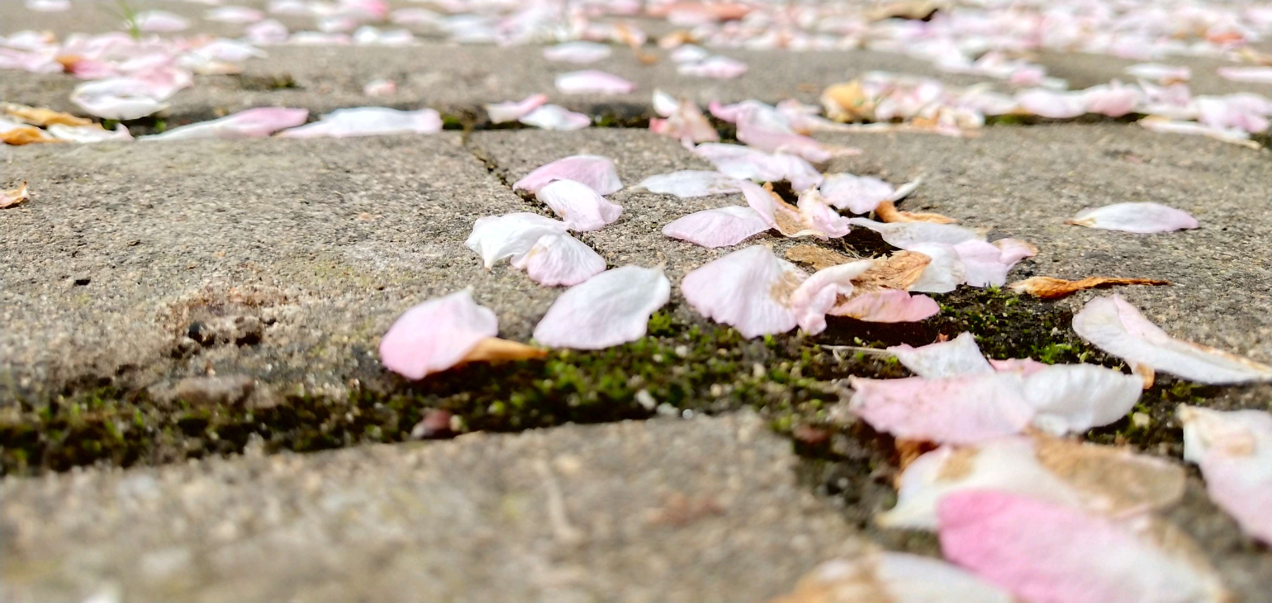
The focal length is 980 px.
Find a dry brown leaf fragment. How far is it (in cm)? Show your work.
Location: (1074, 286)
Edges: (1009, 288), (1169, 281)
Span in the image = √((1169 - 1009)² + (288 - 281)²) = 160 px
Actual span ≈ 1.7 cm
Distance from the camera = focal length · actual span / span in the image = 980 · 1.7 / 160 = 10.4 cm
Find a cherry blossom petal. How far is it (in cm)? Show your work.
Location: (943, 406)
Edges: (849, 405), (1032, 409)
Span in the image = √((1032 - 849)² + (409 - 405)²) = 183 px
Actual span ≈ 1.5 cm
Distance from the camera = focal length · actual span / span in the image = 980 · 1.5 / 183 = 8.0 cm
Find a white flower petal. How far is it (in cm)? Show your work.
Location: (604, 309)
Edges: (536, 339), (669, 281)
Span in the image = √((669 - 536)² + (339 - 281)²) = 145 px
Actual span ≈ 1.3 cm
Distance from the camera = focal length · actual span / span in the image = 980 · 1.3 / 145 = 8.8 cm
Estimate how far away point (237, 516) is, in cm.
6.8
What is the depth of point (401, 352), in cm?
8.4
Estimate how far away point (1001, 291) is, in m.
0.104
